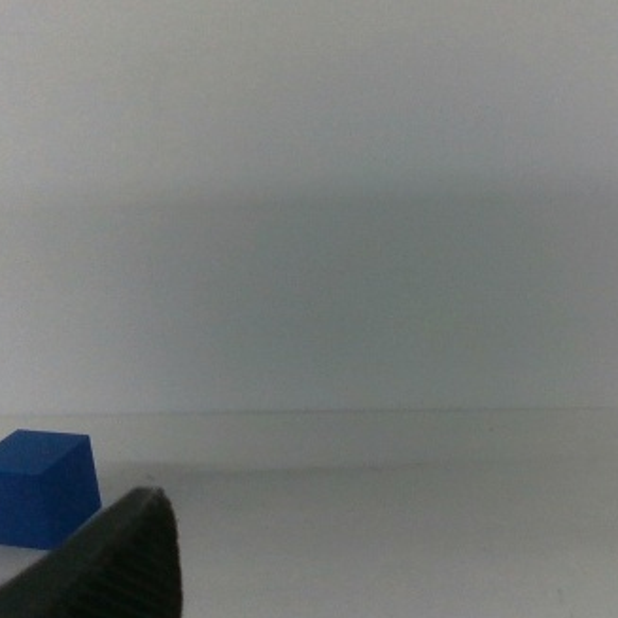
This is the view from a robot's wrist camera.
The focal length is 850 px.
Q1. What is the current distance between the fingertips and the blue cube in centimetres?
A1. From the end effector fingertips to the blue cube it is 42.1 cm.

